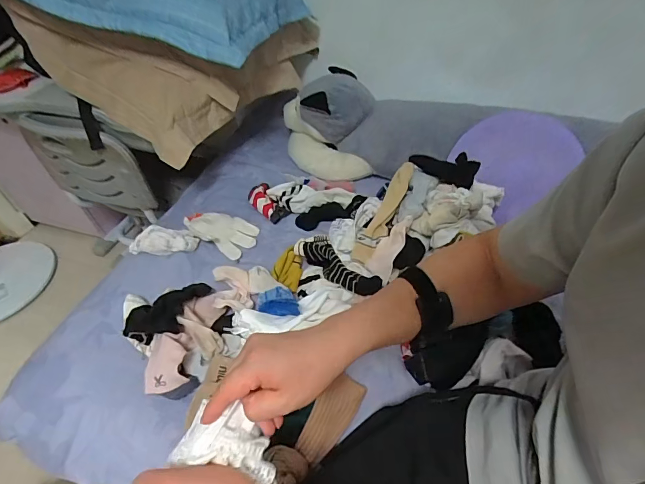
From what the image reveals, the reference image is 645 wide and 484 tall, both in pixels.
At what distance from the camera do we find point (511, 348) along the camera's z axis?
1.794ft

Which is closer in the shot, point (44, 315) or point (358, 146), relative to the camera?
point (358, 146)

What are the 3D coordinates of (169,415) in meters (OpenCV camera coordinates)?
(-0.225, 0.256, 0.563)

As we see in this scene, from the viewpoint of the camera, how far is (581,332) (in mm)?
284

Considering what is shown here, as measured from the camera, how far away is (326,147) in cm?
92.8

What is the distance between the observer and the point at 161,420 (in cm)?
56.1

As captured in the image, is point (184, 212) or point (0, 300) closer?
point (184, 212)

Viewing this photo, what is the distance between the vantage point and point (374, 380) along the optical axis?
0.57 meters

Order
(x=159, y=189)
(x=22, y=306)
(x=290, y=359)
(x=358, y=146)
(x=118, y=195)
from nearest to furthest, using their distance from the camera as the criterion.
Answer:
(x=290, y=359), (x=358, y=146), (x=118, y=195), (x=159, y=189), (x=22, y=306)

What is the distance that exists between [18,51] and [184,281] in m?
0.95

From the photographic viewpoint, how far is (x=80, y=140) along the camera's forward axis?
892mm

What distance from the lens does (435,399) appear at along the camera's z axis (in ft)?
1.55

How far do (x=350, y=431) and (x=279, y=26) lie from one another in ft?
2.86

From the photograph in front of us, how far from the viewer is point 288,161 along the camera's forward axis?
3.313 feet

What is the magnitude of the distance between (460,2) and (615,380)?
3.011 feet

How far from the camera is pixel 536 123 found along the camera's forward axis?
29.03 inches

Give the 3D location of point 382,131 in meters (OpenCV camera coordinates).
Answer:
(0.136, -0.249, 0.863)

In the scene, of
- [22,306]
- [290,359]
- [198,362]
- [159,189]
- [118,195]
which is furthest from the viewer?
[22,306]

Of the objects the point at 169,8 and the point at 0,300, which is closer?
the point at 169,8

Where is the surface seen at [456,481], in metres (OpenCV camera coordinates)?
(0.138, 0.248, 0.395)

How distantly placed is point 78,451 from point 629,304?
692 mm

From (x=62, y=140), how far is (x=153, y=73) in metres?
0.32

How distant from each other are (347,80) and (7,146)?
1107 mm
